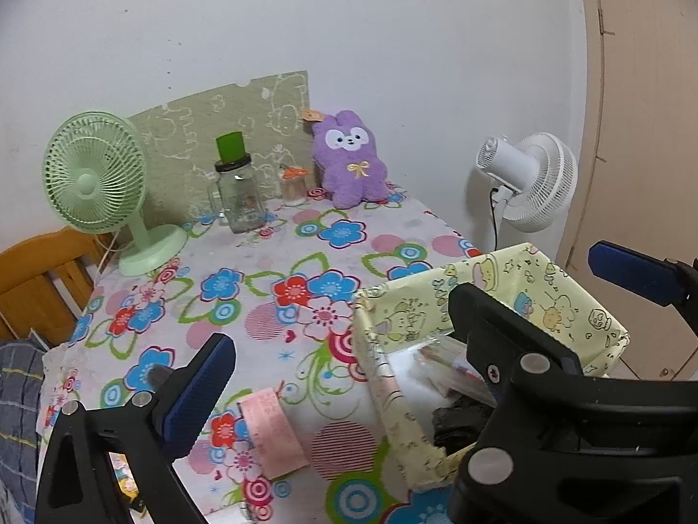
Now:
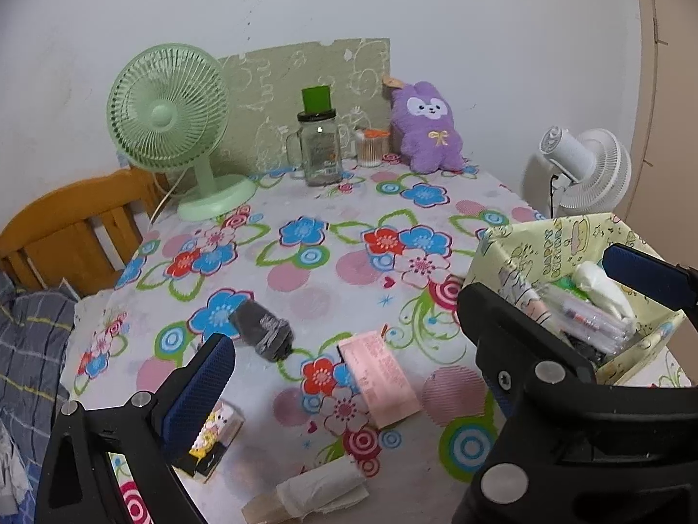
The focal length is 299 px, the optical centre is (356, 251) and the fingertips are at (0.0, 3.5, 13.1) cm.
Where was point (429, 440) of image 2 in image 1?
[317, 492]
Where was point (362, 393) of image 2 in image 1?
[255, 447]
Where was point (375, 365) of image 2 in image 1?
[266, 422]
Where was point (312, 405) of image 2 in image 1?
[218, 456]
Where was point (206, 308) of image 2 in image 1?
[138, 366]
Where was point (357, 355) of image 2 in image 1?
[252, 412]
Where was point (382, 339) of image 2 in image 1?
[277, 396]
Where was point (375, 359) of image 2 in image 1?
[267, 416]
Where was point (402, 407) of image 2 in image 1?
[290, 461]
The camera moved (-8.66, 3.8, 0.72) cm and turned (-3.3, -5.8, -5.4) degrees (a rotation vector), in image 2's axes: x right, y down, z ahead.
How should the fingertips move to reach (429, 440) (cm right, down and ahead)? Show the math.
Match in image 1: (317, 492)
Lens distortion: too large to triangulate
Depth ≈ 18.9 cm
Right of the camera ≈ 5.6 cm
Down from the camera ≈ 14.4 cm
From the fingertips = (right, down, depth) - fingertips = (5.6, 14.4, 18.9) - (0.0, 3.5, 13.1) = (5.6, 10.9, 5.8) cm
Between the fingers? no
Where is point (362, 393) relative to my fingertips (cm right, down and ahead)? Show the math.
Match in image 1: (255, 447)
Lens distortion: too large to triangulate
Depth ≈ 22.1 cm
Right of the camera ≈ 0.5 cm
Down from the camera ≈ 11.4 cm
From the fingertips = (right, down, depth) - fingertips = (0.5, 11.4, 22.1) - (0.0, 3.5, 13.1) = (0.5, 7.9, 9.0) cm
Between the fingers? no
